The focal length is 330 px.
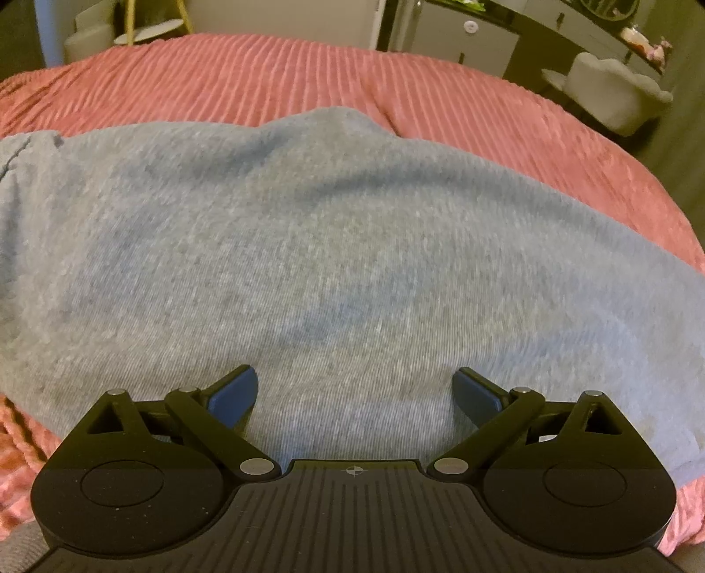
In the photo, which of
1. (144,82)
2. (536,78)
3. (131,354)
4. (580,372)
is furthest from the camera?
(536,78)

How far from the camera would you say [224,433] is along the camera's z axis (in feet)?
0.237

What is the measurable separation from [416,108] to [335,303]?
0.251 meters

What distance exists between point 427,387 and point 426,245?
81 millimetres

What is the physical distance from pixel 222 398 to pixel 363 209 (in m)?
0.134

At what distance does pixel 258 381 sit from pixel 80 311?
0.104m

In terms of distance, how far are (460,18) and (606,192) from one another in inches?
42.24

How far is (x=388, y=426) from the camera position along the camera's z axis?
13.7cm

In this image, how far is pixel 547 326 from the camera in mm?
176

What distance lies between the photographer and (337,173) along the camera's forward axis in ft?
0.658

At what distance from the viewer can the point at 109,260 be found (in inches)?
5.54

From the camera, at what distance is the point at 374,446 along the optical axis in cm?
13.2

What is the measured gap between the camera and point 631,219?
311 mm

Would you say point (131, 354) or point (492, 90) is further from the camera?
point (492, 90)

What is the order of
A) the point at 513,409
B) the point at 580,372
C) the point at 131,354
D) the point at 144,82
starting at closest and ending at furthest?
the point at 513,409
the point at 131,354
the point at 580,372
the point at 144,82

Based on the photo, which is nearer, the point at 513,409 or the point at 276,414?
the point at 513,409

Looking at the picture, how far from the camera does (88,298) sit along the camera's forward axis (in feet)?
0.429

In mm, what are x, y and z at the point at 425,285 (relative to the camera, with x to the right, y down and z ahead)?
(37, -4, 176)

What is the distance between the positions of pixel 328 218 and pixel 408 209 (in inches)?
1.96

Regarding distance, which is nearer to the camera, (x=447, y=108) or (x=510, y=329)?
(x=510, y=329)

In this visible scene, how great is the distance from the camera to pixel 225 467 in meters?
0.061

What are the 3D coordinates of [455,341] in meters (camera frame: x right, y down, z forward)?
(0.050, 0.024, 0.163)

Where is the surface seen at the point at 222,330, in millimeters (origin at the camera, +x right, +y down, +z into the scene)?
(-62, 17, 145)
